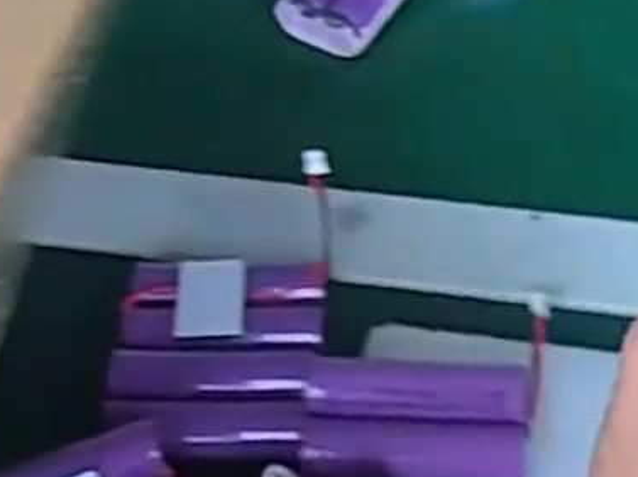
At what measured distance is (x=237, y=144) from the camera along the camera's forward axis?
1.951 feet

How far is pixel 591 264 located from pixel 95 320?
0.574ft

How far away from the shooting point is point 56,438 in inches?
16.19

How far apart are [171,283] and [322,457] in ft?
0.291

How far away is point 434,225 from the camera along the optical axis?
443 millimetres

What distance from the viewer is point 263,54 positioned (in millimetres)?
598

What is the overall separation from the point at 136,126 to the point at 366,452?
0.829 ft

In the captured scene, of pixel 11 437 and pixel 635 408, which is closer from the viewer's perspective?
pixel 635 408

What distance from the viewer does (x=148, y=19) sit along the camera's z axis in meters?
0.569

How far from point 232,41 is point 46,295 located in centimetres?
21.6

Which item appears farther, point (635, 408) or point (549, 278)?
point (549, 278)

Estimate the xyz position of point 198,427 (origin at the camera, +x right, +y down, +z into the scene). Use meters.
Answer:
(-0.035, 0.056, 0.369)

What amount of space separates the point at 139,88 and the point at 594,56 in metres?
0.451

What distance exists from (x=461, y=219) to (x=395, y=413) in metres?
0.101

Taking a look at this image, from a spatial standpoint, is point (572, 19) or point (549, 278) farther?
point (572, 19)

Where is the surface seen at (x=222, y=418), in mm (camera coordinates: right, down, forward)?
(-28, 54, 369)

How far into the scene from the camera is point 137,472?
0.363 m

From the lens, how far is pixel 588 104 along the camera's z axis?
0.908 meters

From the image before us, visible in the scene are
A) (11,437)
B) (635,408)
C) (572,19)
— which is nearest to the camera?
(635,408)

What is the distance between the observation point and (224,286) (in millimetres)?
410

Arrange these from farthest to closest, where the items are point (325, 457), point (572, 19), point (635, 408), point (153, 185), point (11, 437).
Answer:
point (572, 19)
point (153, 185)
point (11, 437)
point (325, 457)
point (635, 408)

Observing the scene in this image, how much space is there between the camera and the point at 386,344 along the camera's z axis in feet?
1.321

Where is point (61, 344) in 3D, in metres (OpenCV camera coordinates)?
(-0.086, 0.035, 0.417)
